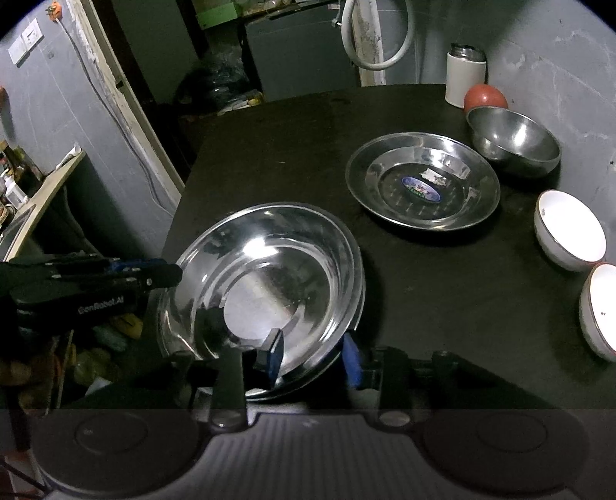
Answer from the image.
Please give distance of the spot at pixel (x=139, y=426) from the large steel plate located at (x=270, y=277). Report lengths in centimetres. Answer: Around 18.0 cm, point to point.
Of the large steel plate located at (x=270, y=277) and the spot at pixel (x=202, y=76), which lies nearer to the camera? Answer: Closer: the large steel plate located at (x=270, y=277)
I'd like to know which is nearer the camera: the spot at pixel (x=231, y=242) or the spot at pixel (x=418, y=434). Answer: Pretty sure it's the spot at pixel (x=418, y=434).
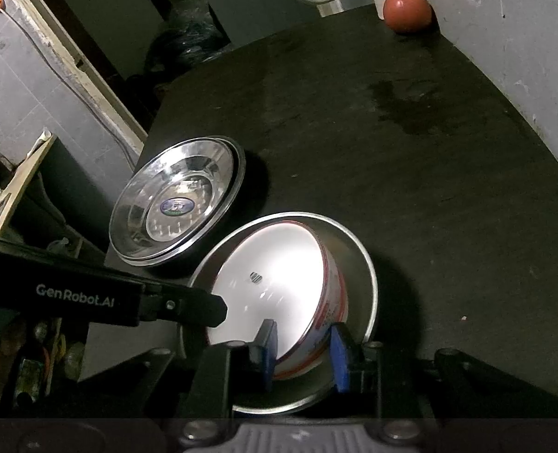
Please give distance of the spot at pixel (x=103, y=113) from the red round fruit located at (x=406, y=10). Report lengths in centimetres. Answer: Around 94.9 cm, point to point.
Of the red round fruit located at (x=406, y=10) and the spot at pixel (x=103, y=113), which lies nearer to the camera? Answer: Closer: the red round fruit located at (x=406, y=10)
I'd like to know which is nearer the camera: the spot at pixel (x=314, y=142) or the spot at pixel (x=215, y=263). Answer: Pretty sure it's the spot at pixel (x=215, y=263).
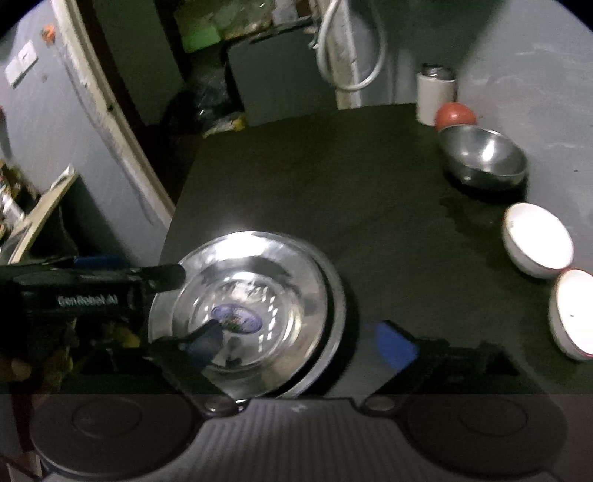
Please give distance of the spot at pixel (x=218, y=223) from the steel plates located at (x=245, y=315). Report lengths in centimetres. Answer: Around 15.2 cm, point to point.
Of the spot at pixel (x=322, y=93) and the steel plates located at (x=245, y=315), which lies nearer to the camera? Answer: Closer: the steel plates located at (x=245, y=315)
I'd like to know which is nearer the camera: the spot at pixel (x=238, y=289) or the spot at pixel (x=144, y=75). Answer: Pretty sure it's the spot at pixel (x=238, y=289).
